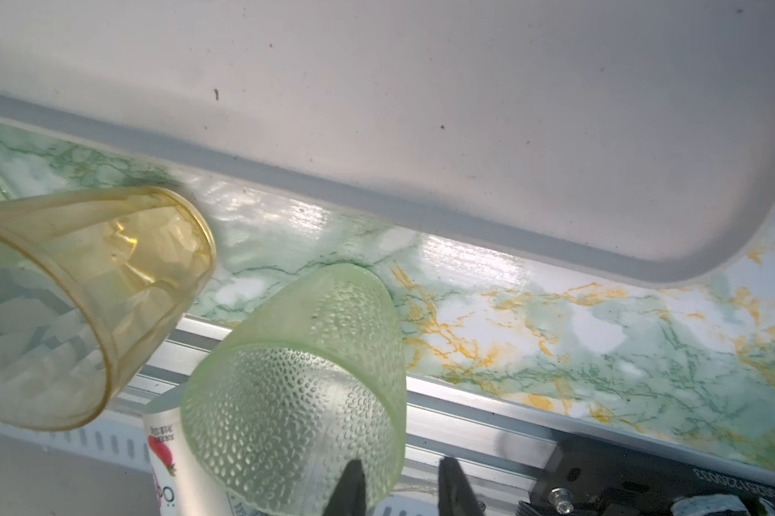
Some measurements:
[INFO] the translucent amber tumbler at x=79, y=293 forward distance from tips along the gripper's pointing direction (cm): 3
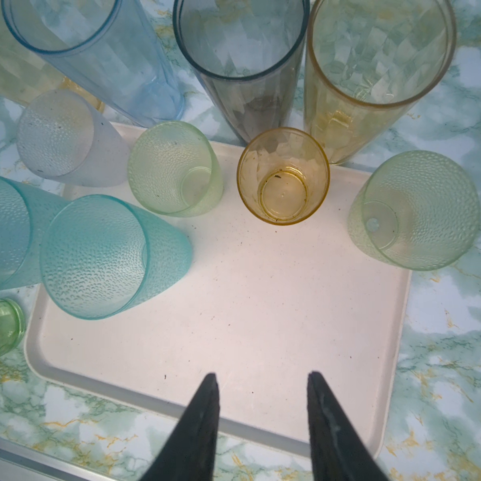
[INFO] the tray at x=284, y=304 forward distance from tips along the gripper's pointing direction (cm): 16
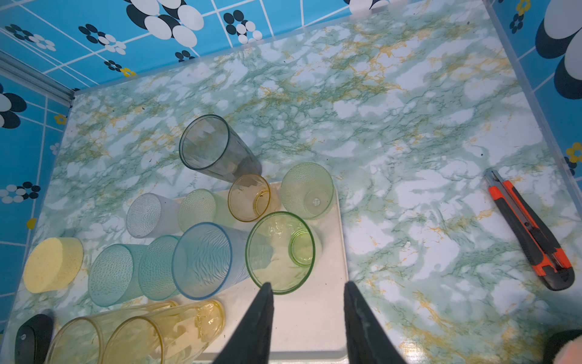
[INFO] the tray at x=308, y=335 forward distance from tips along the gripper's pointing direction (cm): 12
